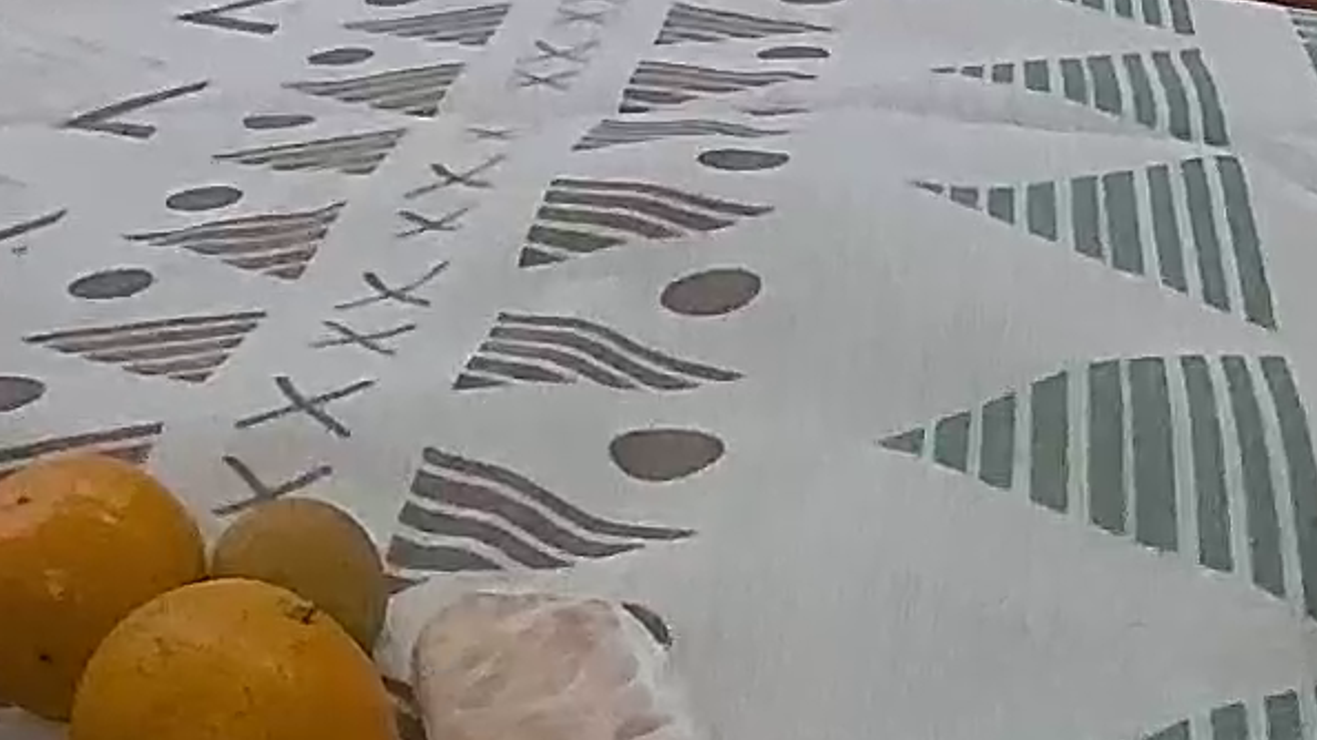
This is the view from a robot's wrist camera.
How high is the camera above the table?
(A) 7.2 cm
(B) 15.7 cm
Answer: B
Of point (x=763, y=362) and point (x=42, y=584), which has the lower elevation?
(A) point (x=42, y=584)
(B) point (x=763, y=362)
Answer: B
